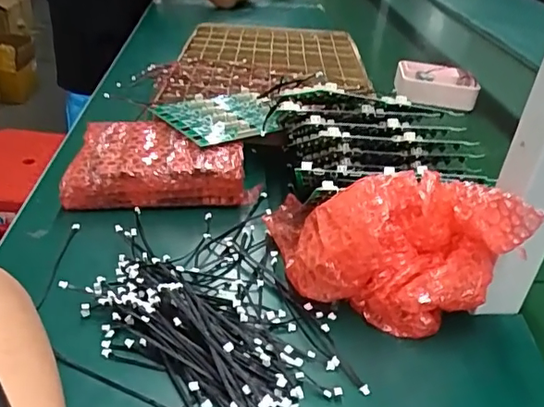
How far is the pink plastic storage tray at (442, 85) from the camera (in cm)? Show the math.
Edges: (394, 78), (478, 93)
Real size ≈ 14.4 cm
Apparent size = √((478 - 394)² + (93 - 78)²) = 85 px
Focal length ≈ 520 px
Distance from the camera = focal length × real size / apparent size = 520 × 14.4 / 85 = 88.1 cm
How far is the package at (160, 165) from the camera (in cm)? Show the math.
Edges: (58, 190), (260, 185)
Real size ≈ 21.4 cm
Apparent size = √((260 - 58)² + (190 - 185)²) = 202 px
Distance from the camera = focal length × real size / apparent size = 520 × 21.4 / 202 = 55.1 cm
